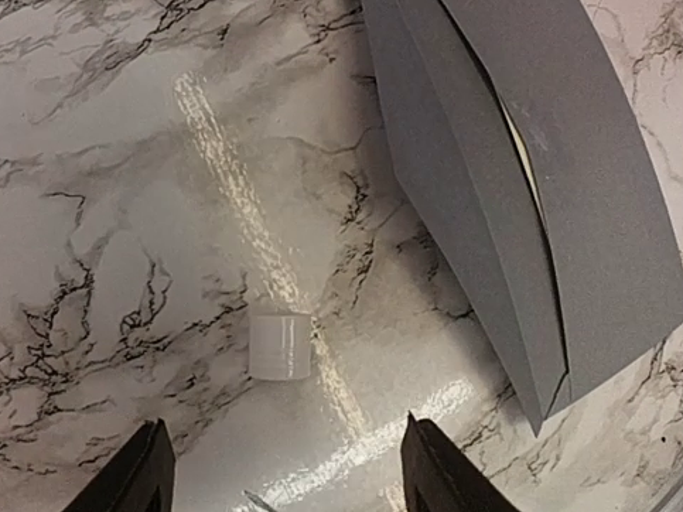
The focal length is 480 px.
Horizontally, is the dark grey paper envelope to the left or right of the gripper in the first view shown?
Right.

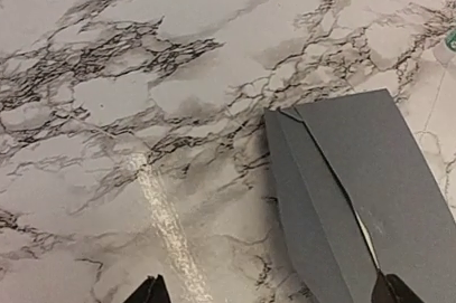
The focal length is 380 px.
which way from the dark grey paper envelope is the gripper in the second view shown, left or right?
Left.

